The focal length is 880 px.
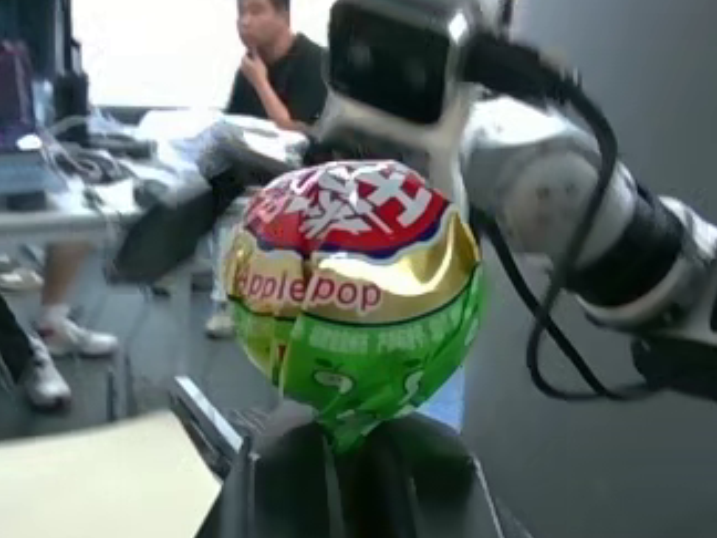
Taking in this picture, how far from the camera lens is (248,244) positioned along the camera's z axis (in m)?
0.091

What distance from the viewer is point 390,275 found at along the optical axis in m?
0.085

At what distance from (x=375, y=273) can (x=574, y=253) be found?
12.05 inches

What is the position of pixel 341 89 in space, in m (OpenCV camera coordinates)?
(-0.006, -0.060, 0.302)

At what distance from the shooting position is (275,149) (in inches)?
12.28

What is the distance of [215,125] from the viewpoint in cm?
32.0

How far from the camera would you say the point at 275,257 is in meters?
0.088

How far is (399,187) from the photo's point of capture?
0.093 meters

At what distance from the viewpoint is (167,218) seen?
0.958ft

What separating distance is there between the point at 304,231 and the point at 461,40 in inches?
7.99

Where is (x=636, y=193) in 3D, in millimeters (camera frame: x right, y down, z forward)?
(118, -32, 393)

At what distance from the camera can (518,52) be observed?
29.0 centimetres

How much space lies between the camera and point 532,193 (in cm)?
37.1

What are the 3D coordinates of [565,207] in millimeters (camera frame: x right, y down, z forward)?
(83, -25, 371)
